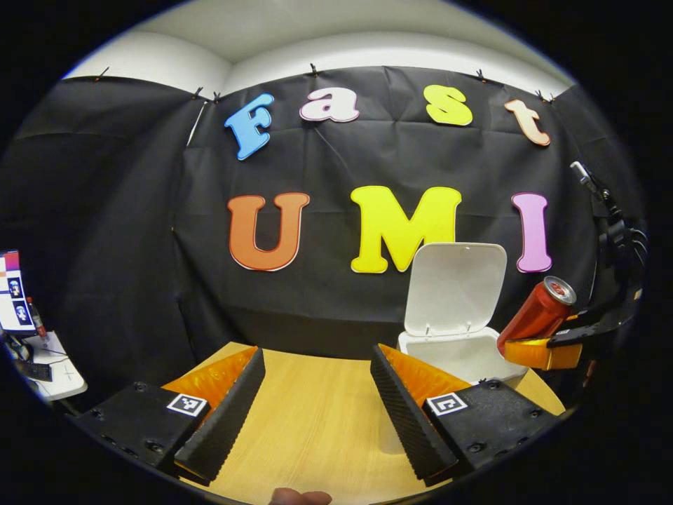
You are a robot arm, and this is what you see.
The camera is separated from the spot at pixel column 309, row 322 by 0.725 meters.
The spot at pixel column 364, row 193 is at a depth of 0.711 meters.
The camera depth at the spot at pixel column 369, row 267 is 0.707 meters.
